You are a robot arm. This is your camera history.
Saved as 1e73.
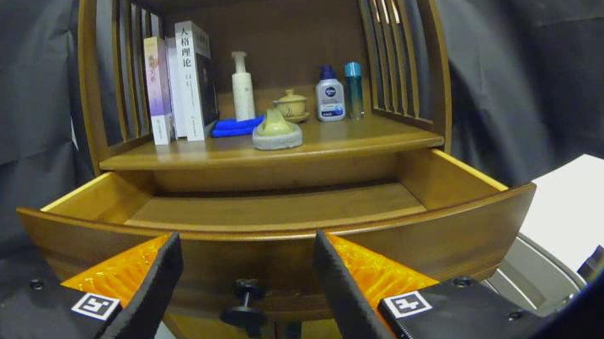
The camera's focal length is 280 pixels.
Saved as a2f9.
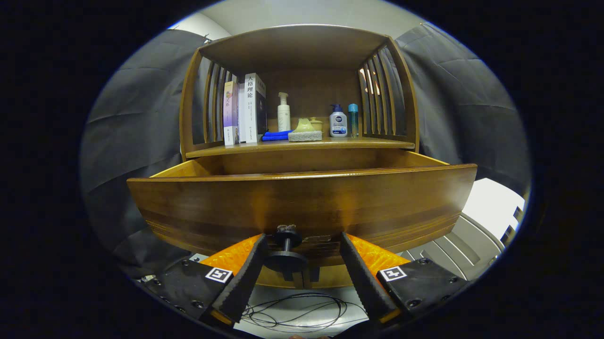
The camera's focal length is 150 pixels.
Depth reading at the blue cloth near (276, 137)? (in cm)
44.5

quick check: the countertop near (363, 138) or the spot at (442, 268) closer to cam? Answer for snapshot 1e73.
spot at (442, 268)

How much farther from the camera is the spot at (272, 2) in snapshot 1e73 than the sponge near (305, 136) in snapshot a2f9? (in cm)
27.9

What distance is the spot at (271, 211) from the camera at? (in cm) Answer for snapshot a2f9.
12.7

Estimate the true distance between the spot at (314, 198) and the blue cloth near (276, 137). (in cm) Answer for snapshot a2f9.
36.8

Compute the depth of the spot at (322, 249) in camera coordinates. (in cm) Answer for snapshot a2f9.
14.5

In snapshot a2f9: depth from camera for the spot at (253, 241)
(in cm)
12.1

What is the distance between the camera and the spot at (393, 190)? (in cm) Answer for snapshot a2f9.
12.3

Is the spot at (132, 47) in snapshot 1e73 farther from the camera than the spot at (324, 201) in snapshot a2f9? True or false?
true

